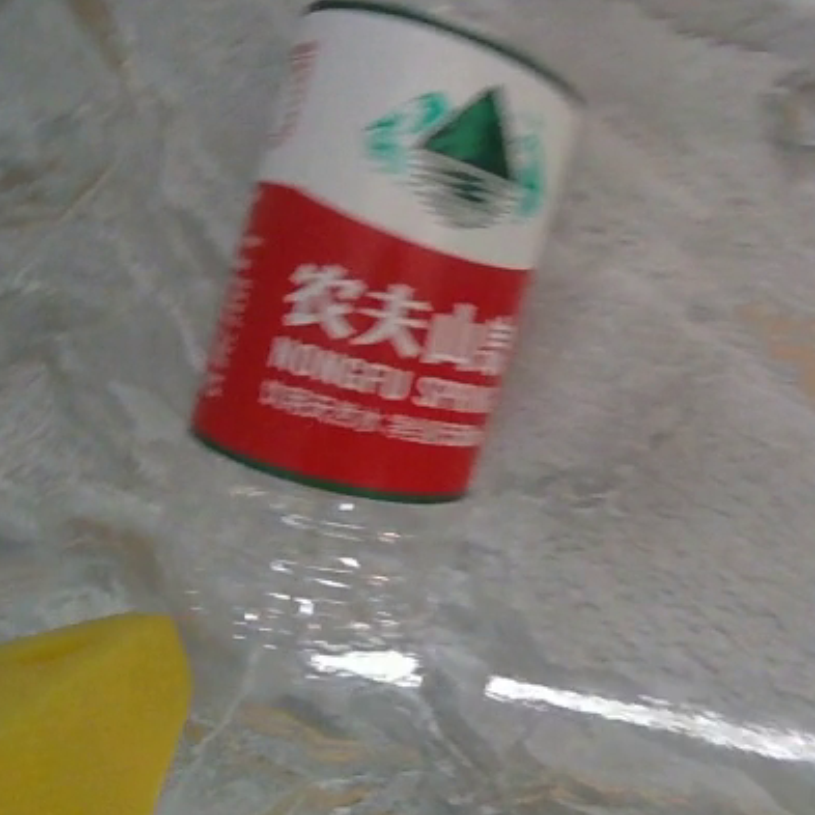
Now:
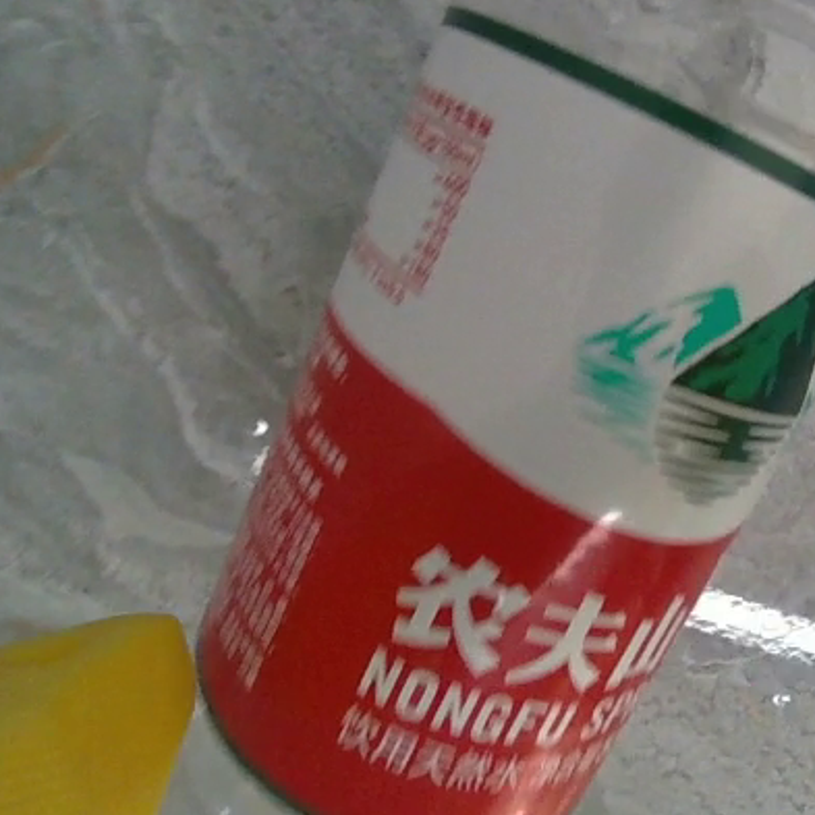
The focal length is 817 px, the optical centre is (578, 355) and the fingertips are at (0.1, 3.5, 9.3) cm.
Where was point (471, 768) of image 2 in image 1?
[340, 409]
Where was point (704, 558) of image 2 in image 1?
[482, 280]
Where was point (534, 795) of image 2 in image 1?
[387, 440]
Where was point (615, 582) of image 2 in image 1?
[413, 276]
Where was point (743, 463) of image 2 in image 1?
[480, 205]
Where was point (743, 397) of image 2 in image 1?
[463, 156]
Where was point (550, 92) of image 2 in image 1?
[342, 19]
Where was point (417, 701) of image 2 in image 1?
[301, 362]
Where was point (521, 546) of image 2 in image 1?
[349, 251]
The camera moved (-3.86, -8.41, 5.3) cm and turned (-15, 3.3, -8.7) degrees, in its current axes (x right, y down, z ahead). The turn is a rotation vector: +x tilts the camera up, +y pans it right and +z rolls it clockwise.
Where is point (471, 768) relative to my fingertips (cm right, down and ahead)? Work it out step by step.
In image 1: (340, 409)
Lens distortion: small
Without the rotation = (340, 409) rotated by (15, -3.3, 8.7) degrees = (293, 150)
Shift in y = 150 - 768 = -618 px
Pixels from centre = 150 - 355 = -205 px
Depth = (focal length * move down - pixels from centre * move ahead) / shift = (817 * (-8.41) - (-205) * 5.3) / (-618) = (-6870.97 - (-1086.5)) / (-618) = -5784.47 / (-618) = 9.4 cm
Right of the camera = (x - centre x) * depth / focal length = (471 - 578) * 9.4 / 817 = -1.2 cm
Down from the camera = (y - centre y) * depth / focal length = (768 - 355) * 9.4 / 817 = 4.8 cm
Offset = (right, down, depth) - fingertips = (-1.2, 4.8, 9.4) - (0.1, 3.5, 9.3) = (-1.3, 1.3, 0.1) cm
Is that point where the fingertips would close? maybe
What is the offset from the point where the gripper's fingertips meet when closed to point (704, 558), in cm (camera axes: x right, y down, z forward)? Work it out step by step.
In image 1: (482, 280)
Lens distortion: small
Without the rotation = (482, 280) rotated by (15, -3.3, 8.7) degrees = (457, 34)
Shift in y = 34 - 558 = -524 px
Pixels from centre = 34 - 355 = -321 px
Depth = (focal length * move down - pixels from centre * move ahead) / shift = (817 * (-8.41) - (-321) * 5.3) / (-524) = (-6870.97 - (-1701.3)) / (-524) = -5169.67 / (-524) = 9.9 cm
Right of the camera = (x - centre x) * depth / focal length = (704 - 578) * 9.9 / 817 = 1.5 cm
Down from the camera = (y - centre y) * depth / focal length = (558 - 355) * 9.9 / 817 = 2.5 cm
Offset = (right, down, depth) - fingertips = (1.5, 2.5, 9.9) - (0.1, 3.5, 9.3) = (1.4, -1.0, 0.6) cm
Is that point where the fingertips would close? maybe
